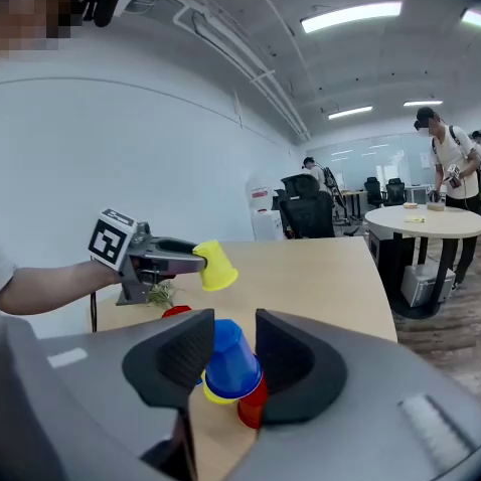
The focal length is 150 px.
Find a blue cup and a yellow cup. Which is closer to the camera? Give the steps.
Blue cup: pixel (232, 371), depth ≈ 13.2 cm
Yellow cup: pixel (219, 275), depth ≈ 25.9 cm
Depths: 13.2 < 25.9
Closer: blue cup
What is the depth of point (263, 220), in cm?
183.7
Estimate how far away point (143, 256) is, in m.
0.204
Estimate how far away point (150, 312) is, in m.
0.445
